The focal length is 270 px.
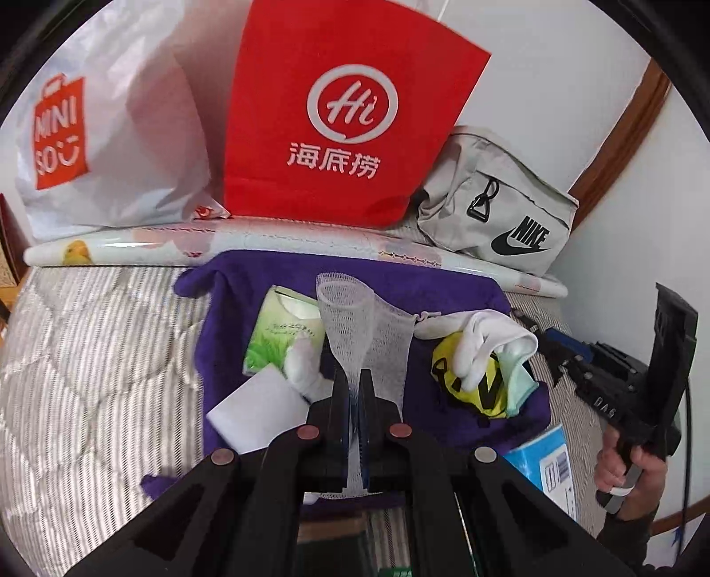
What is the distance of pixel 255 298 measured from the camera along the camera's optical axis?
229 mm

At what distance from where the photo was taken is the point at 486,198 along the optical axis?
312 mm

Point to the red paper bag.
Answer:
[337,116]

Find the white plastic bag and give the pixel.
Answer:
(133,124)

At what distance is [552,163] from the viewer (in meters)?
0.403

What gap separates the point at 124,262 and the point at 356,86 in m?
0.273

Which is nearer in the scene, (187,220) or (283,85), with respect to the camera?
(283,85)

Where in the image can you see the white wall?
[555, 67]

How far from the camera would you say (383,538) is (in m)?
0.160

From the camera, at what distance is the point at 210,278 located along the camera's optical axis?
20.0cm

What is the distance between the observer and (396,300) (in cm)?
28.2

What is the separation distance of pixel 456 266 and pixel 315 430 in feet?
0.953

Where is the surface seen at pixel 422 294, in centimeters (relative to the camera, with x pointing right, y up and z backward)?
(7.9, 1.5, -29.3)

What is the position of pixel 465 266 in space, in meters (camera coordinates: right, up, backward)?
(0.146, 0.052, -0.321)

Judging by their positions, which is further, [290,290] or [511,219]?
[511,219]

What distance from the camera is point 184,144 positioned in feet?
0.611

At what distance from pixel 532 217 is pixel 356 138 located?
0.287m

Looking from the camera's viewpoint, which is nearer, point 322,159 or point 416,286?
point 322,159

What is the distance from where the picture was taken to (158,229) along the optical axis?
202 millimetres

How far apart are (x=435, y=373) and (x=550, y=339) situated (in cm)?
11.9
